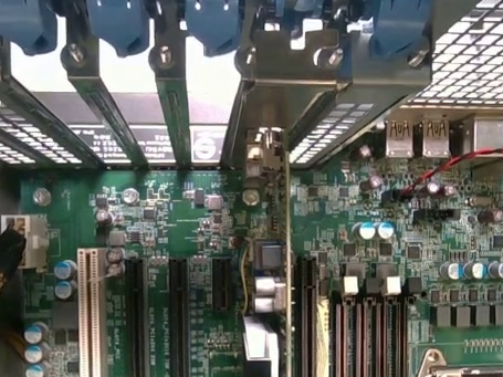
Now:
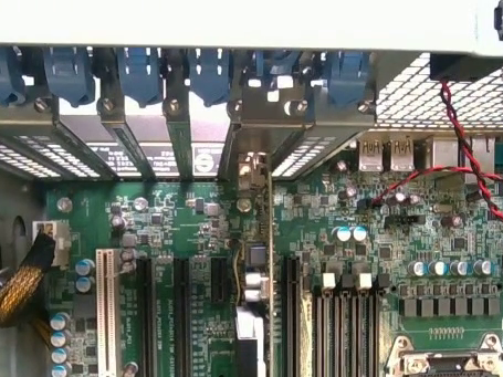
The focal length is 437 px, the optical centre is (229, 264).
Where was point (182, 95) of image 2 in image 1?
[177, 45]
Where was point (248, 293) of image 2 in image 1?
[259, 302]
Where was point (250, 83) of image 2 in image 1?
[266, 27]
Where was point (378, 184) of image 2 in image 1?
[406, 173]
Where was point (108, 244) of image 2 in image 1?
[93, 243]
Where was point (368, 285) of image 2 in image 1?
[397, 291]
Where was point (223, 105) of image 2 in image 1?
[231, 55]
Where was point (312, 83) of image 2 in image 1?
[348, 28]
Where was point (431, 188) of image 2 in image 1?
[467, 178]
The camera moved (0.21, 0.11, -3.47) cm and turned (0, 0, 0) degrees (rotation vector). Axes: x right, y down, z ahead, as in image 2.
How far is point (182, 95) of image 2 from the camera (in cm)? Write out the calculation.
Match in image 1: (177, 45)
Lens distortion: small
Without the rotation = (177, 45) rotated by (0, 0, 0) degrees = (177, 45)
Parallax in y = 45 - 95 = -50 px
Pixels from centre = 45 - 264 = -219 px
Depth = (focal length * move down - pixels from centre * move ahead) / parallax = (437 * 0.11 - (-219) * (-3.47)) / (-50) = (48.07 - 759.93) / (-50) = -711.86 / (-50) = 14.2 cm
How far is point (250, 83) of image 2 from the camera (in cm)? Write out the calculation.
Match in image 1: (266, 27)
Lens distortion: small
Without the rotation = (266, 27) rotated by (0, 0, 0) degrees = (266, 27)
Parallax in y = 27 - 83 = -56 px
Pixels from centre = 27 - 264 = -237 px
Depth = (focal length * move down - pixels from centre * move ahead) / parallax = (437 * 0.11 - (-237) * (-3.47)) / (-56) = (48.07 - 822.39) / (-56) = -774.32 / (-56) = 13.8 cm
